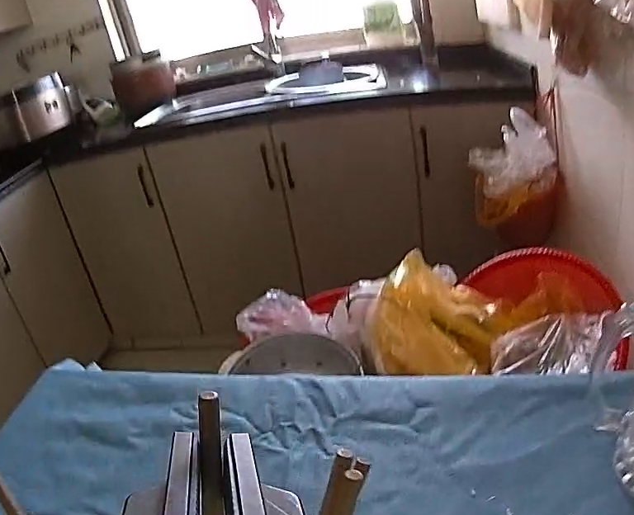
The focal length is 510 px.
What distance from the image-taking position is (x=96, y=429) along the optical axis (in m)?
0.440

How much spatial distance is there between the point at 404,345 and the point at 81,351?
1.227 metres

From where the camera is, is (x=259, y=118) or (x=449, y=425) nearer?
(x=449, y=425)

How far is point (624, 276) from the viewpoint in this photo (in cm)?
77.4

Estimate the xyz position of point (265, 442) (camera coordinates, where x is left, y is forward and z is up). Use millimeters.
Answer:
(41, 413, -158)

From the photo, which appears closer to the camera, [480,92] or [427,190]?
[480,92]

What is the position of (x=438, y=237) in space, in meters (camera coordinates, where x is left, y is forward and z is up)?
(-0.345, 1.403, 0.061)

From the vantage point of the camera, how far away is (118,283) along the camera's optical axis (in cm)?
162.1

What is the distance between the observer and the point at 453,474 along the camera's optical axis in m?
0.364

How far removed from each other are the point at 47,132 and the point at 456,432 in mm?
1483

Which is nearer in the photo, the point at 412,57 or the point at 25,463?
the point at 25,463

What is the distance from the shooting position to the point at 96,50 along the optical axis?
5.721ft

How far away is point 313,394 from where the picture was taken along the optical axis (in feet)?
1.497

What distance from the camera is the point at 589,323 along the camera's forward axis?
70.3cm

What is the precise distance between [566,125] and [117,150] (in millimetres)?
1186

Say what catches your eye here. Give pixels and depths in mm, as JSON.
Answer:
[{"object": "blue cloth", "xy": [460, 448], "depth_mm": 384}]

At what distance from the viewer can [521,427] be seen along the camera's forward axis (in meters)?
0.393

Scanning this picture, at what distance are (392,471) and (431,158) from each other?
104.3 cm
